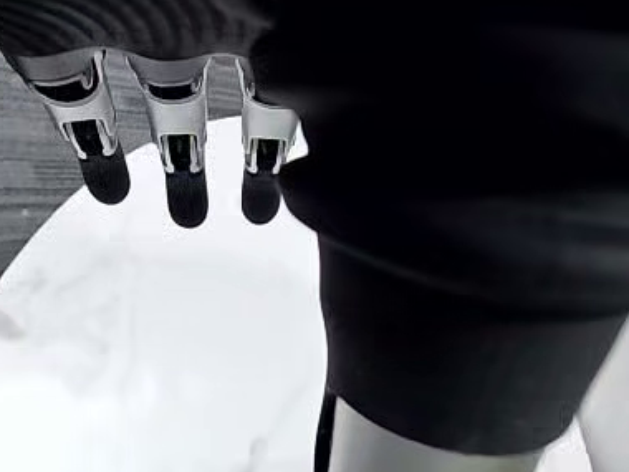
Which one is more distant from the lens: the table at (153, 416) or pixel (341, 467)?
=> table at (153, 416)
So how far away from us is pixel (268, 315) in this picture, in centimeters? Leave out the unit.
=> 34.9
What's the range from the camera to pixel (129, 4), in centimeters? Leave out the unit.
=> 7.6
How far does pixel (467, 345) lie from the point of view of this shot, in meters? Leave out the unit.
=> 0.063
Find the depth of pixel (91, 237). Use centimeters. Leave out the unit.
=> 28.1
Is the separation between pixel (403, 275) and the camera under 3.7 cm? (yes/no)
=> no
